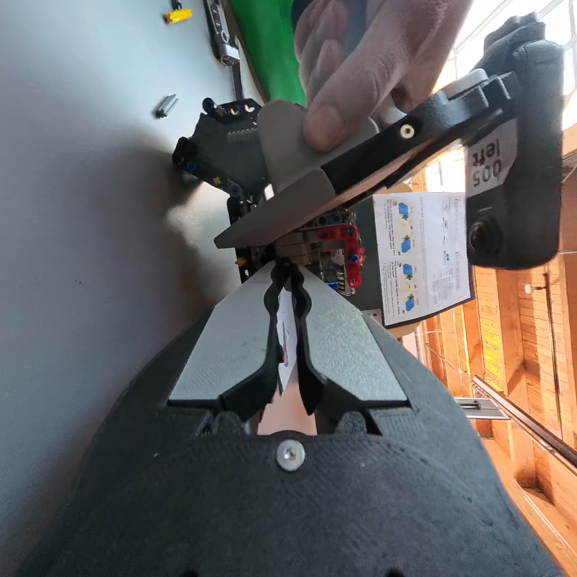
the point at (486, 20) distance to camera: 3702 mm
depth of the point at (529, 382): 3798 mm
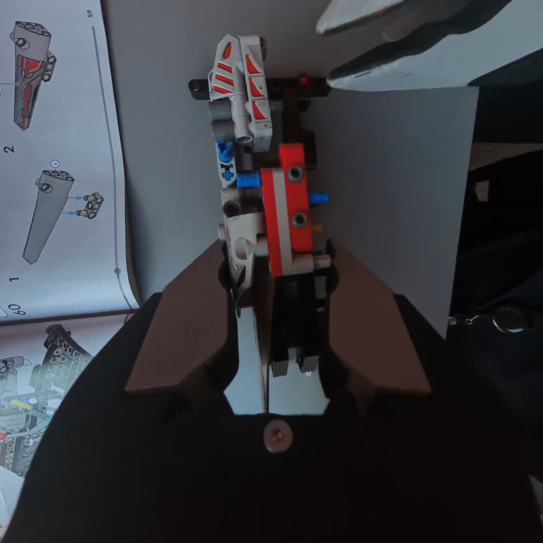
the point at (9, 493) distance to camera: 188 mm
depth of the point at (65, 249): 156 mm
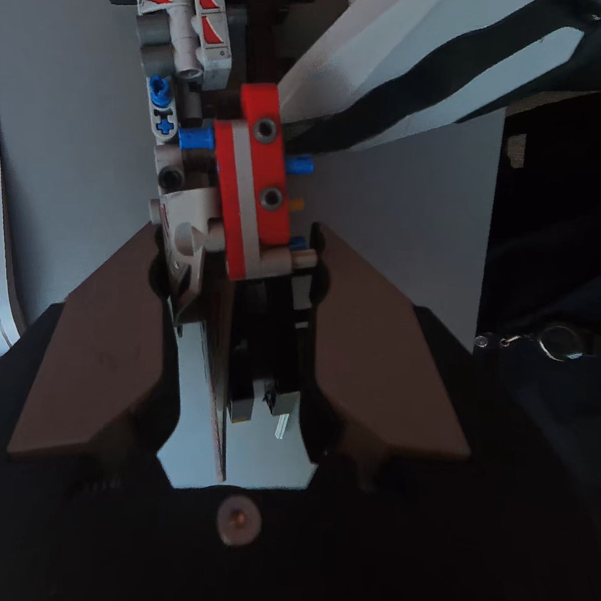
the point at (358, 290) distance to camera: 101 mm
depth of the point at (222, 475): 141 mm
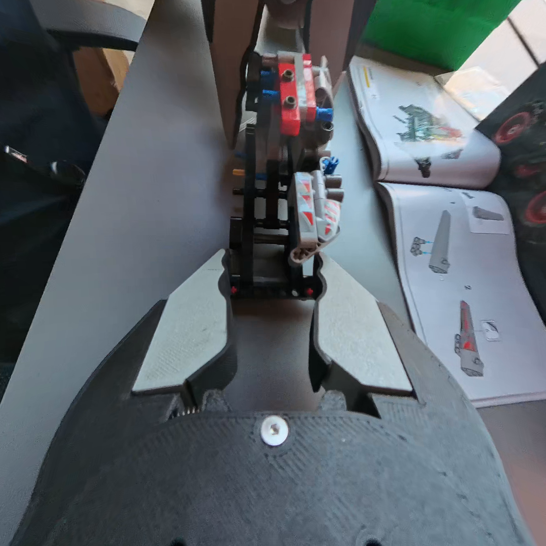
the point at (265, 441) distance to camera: 49 mm
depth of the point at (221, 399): 58 mm
